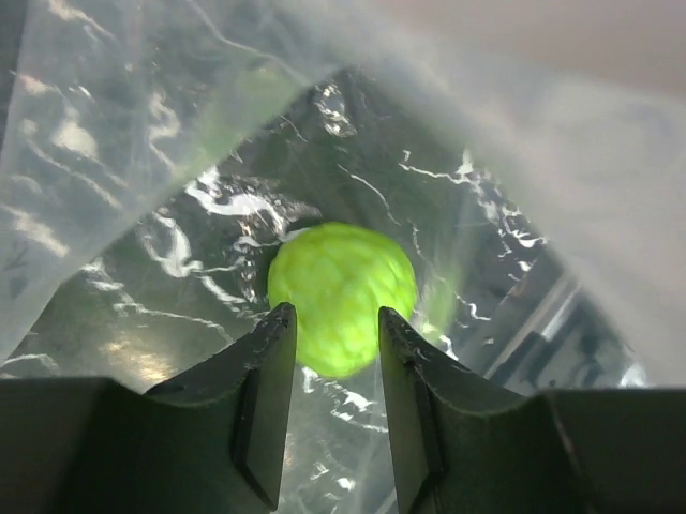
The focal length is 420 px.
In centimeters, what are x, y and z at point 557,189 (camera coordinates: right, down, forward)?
(15.1, -5.1, 29.4)

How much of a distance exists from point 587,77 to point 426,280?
0.18 metres

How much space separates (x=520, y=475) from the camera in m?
0.04

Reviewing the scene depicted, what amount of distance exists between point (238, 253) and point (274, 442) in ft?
0.48

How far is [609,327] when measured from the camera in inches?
12.64

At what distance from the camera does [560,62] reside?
0.926 ft

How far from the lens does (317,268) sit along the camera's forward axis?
201 mm

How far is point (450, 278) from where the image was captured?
0.28 m

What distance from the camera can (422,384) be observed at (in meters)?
0.08

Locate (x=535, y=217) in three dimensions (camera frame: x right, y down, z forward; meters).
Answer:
(0.134, -0.030, 0.291)

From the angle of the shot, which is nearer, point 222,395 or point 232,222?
point 222,395

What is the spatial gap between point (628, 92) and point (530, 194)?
113mm

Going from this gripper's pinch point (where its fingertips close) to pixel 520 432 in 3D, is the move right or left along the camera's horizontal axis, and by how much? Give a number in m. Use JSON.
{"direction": "right", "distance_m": 0.021}

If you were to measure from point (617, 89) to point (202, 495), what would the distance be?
362mm

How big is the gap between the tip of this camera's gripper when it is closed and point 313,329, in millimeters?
51

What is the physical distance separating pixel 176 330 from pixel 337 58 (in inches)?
7.01

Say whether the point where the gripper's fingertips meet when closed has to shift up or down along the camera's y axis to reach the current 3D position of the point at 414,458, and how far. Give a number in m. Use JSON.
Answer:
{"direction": "down", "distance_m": 0.021}

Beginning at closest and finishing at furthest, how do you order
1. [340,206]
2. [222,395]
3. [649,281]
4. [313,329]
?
1. [222,395]
2. [313,329]
3. [340,206]
4. [649,281]

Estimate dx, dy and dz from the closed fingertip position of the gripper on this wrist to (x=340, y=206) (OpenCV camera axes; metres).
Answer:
(-0.001, -0.052, 0.099)

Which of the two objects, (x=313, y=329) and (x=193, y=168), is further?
(x=193, y=168)

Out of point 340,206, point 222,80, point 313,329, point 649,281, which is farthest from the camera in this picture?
point 649,281

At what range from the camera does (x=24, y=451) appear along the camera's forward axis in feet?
0.10

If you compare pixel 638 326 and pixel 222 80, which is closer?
pixel 222 80

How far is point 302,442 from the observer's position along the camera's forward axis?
0.26 metres

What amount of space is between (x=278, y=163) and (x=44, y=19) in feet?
0.41

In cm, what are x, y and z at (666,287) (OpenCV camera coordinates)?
(25.9, 2.1, 33.2)

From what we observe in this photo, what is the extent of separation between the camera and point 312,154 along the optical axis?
0.788 ft
